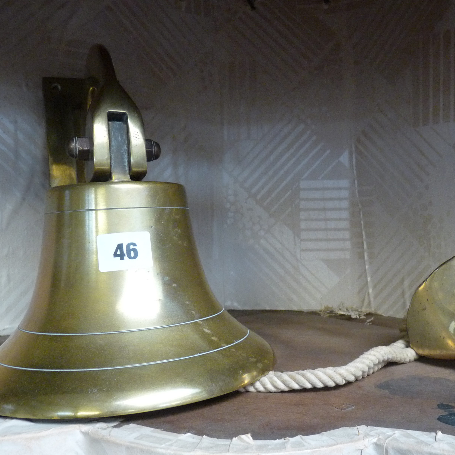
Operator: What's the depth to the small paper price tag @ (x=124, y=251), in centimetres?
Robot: 60.3
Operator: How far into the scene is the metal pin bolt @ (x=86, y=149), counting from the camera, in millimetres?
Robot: 612
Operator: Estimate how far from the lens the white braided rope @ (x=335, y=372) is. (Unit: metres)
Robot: 0.622
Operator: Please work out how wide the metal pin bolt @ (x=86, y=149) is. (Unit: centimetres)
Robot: 1.6
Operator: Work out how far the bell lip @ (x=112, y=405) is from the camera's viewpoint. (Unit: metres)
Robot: 0.535
